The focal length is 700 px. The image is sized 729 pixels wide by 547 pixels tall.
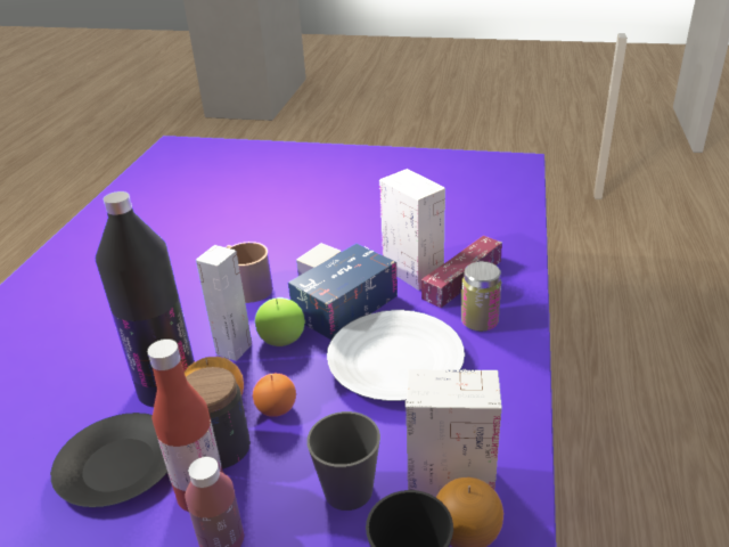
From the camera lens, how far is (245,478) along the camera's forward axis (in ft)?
2.94

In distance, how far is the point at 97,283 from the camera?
128.4cm

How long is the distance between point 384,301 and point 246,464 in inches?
14.95

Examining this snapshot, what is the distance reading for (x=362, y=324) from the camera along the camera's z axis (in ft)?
3.67

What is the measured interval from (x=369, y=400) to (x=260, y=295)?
1.029ft

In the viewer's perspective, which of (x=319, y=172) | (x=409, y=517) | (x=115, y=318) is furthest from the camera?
(x=319, y=172)

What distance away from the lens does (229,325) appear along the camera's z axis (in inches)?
41.25

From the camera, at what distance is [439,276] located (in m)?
1.18

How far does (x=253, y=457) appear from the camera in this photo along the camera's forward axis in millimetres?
924

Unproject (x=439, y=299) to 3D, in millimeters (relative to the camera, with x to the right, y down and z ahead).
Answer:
(124, 43, 1162)

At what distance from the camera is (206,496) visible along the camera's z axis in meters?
0.76

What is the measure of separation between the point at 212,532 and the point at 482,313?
51.6 cm

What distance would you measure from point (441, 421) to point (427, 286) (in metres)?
0.42

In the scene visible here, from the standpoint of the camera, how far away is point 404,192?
3.741ft

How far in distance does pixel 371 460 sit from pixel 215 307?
1.195ft

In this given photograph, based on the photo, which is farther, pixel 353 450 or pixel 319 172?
pixel 319 172

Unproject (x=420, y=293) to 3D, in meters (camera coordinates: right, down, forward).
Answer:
(0.097, 0.034, 1.208)

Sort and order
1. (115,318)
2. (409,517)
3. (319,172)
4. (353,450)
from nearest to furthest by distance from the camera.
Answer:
(409,517), (353,450), (115,318), (319,172)

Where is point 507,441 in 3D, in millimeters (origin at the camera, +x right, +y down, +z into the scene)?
(189, 222, 921)

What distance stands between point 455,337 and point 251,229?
535 mm

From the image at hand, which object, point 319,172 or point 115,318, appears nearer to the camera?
point 115,318

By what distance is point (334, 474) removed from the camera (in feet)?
2.61
